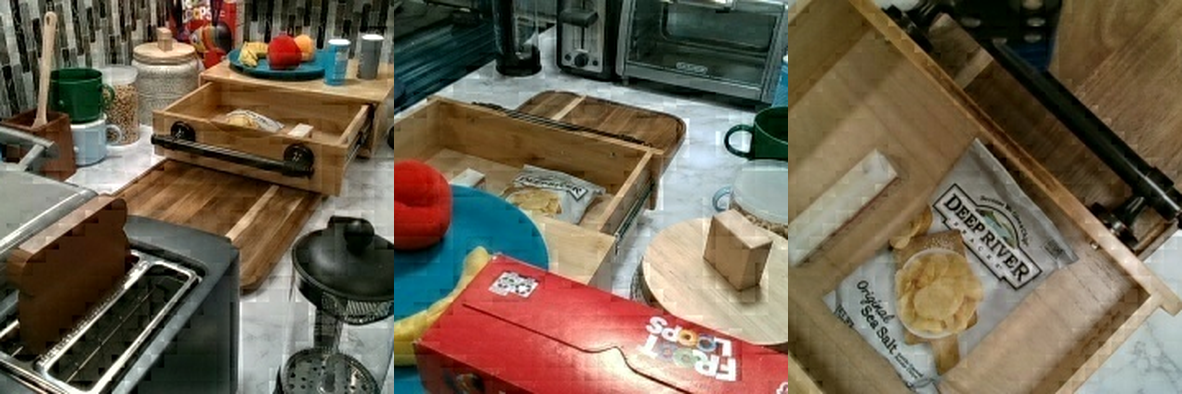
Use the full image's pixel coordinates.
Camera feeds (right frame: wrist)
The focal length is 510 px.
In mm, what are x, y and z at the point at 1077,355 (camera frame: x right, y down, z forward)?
(71, 122, 388)

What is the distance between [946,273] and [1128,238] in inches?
5.65

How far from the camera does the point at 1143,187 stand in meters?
0.365

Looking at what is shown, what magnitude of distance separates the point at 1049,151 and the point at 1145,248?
11.8 cm

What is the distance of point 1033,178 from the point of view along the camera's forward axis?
0.354 metres

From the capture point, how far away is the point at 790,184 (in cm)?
46.8

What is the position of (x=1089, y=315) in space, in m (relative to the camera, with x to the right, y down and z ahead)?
(0.087, 0.100, 0.421)

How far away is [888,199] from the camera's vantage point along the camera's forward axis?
45.2 cm

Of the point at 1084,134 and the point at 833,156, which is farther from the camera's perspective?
the point at 833,156

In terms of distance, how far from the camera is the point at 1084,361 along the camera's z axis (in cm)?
34.9

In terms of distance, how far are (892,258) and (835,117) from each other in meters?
0.144

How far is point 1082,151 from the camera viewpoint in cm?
44.3

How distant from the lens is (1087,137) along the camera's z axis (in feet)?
1.238

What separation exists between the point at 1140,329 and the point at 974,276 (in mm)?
161

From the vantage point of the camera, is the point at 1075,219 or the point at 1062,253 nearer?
the point at 1075,219

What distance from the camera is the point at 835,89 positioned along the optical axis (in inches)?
18.39

